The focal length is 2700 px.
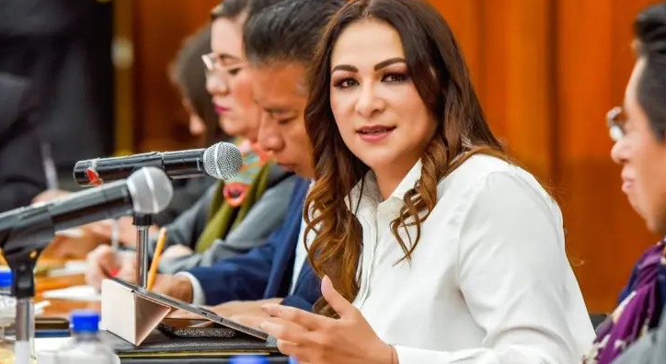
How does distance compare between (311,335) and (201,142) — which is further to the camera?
(201,142)

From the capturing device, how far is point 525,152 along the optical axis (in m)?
9.57

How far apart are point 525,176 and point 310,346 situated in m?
0.78

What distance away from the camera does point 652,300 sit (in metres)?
3.71

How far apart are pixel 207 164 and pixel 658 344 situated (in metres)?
1.49

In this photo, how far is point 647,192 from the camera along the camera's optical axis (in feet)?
9.38

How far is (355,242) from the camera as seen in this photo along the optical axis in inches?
201

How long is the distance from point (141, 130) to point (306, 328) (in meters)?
10.1

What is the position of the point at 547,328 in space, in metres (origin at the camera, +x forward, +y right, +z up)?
(4.38, 0.35, -0.24)

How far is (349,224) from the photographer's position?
16.8ft

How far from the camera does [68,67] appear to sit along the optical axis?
13755 mm

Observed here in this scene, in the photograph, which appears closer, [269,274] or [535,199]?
[535,199]

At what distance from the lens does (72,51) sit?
13.7 metres

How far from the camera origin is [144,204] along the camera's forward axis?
10.9 feet

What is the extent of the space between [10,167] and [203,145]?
57.6 inches

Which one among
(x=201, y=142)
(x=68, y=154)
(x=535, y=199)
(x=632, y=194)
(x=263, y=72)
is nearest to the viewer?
(x=632, y=194)

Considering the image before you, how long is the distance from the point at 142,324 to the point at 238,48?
2355 millimetres

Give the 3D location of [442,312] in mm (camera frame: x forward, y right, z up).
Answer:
(4595, 185, -221)

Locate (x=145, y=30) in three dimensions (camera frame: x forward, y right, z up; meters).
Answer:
(13.91, -0.96, 0.78)

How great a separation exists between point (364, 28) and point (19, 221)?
1664 millimetres

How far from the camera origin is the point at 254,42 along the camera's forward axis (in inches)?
235

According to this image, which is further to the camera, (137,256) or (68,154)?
(68,154)

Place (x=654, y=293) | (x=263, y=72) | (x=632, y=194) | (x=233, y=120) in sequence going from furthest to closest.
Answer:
1. (x=233, y=120)
2. (x=263, y=72)
3. (x=654, y=293)
4. (x=632, y=194)
